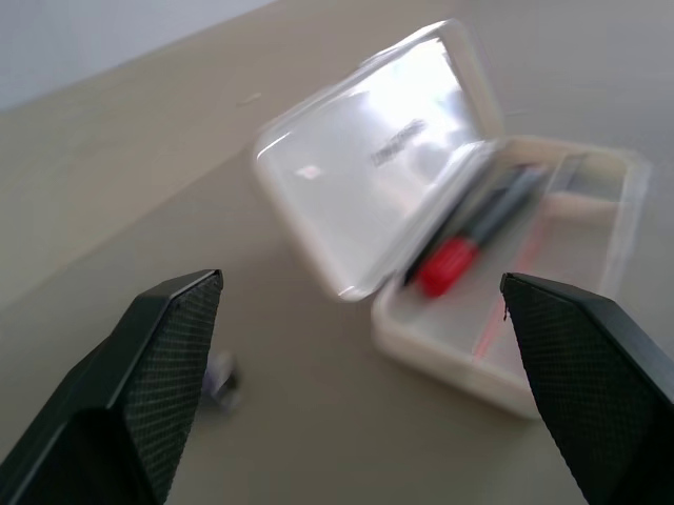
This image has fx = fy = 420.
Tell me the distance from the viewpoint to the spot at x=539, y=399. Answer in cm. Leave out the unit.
8
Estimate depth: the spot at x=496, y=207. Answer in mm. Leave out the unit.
255
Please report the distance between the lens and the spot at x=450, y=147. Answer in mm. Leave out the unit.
280
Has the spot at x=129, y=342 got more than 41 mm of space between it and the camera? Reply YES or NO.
YES
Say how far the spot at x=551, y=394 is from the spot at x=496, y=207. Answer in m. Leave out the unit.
0.19
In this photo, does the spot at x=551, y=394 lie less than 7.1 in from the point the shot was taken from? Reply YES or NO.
YES
